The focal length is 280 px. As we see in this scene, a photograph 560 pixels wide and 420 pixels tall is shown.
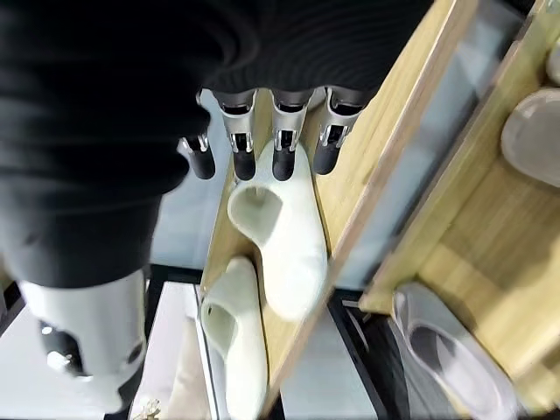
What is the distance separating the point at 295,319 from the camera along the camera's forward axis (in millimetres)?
269

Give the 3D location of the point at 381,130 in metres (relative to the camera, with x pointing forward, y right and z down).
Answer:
(0.198, 0.082, -0.066)

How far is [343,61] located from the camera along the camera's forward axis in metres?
0.070

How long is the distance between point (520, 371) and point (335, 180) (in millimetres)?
395

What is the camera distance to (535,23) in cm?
33.0

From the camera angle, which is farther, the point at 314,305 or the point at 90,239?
the point at 314,305

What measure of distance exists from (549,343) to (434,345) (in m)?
0.153

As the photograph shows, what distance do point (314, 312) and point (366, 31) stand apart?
23.1cm

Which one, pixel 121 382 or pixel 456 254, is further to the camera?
pixel 456 254

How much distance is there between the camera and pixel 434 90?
6.95 inches

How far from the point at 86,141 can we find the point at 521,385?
0.559 meters

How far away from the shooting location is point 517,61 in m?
0.358

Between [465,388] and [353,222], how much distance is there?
383 mm

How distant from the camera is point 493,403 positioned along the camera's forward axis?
1.226 ft

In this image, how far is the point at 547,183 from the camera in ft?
1.215

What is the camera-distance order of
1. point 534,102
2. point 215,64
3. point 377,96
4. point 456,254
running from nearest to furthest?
point 215,64, point 377,96, point 534,102, point 456,254

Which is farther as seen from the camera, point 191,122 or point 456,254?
point 456,254

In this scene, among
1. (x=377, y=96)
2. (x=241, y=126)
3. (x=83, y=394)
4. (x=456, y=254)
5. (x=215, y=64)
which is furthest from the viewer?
(x=456, y=254)

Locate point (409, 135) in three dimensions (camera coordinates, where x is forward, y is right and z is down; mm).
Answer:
(188, 97, -60)

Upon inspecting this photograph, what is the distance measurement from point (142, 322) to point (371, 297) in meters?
0.595

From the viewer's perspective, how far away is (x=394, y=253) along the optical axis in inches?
20.88

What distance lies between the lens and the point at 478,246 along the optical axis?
46.1 cm

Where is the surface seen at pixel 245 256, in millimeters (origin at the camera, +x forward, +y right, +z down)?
(463, -36, 56)
